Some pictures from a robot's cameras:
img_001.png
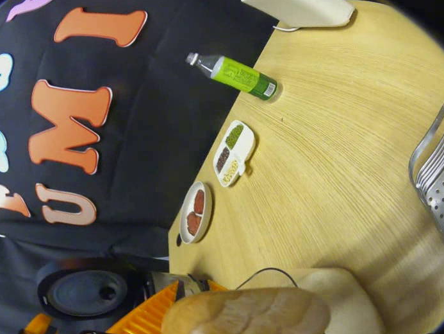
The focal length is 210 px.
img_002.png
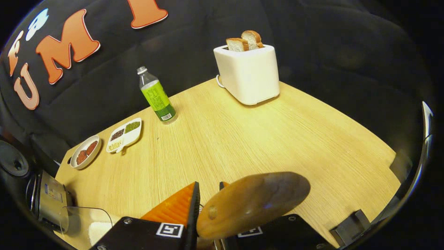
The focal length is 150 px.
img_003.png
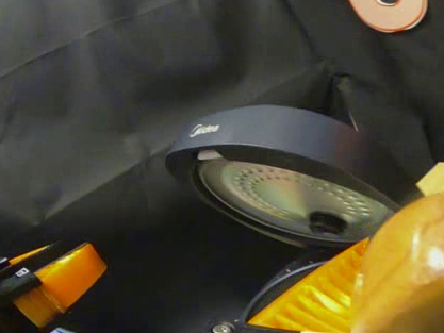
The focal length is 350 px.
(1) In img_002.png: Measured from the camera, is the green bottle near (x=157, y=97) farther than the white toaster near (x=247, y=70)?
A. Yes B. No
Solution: A
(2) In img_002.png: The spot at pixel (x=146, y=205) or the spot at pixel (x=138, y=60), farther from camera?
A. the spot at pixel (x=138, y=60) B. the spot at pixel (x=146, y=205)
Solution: A
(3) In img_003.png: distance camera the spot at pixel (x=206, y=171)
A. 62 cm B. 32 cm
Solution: B
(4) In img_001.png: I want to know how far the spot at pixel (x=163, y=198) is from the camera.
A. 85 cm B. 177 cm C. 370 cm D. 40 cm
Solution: A
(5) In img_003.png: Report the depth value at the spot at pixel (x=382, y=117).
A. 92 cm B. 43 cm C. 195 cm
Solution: A
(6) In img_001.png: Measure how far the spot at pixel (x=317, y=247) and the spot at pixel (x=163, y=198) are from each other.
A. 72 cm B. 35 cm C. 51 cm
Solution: A
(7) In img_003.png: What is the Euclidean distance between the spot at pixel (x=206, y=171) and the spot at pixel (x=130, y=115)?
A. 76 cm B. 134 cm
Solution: A
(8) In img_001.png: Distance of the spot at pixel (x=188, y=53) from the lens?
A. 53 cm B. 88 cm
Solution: A
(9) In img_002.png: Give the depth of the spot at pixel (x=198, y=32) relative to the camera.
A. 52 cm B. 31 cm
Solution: A
